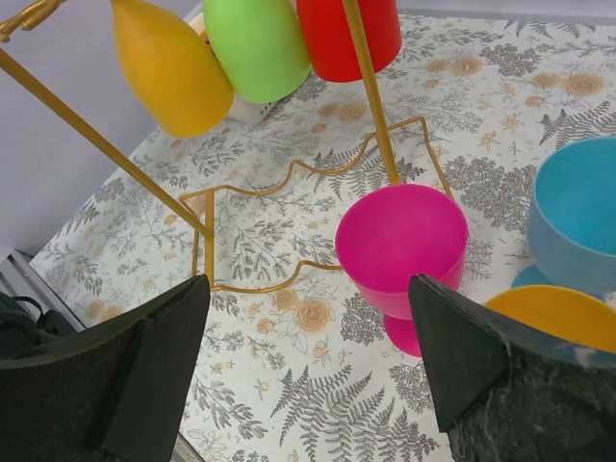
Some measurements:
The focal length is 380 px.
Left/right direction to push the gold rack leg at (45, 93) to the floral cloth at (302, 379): right.
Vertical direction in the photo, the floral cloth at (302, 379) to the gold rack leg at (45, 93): up.
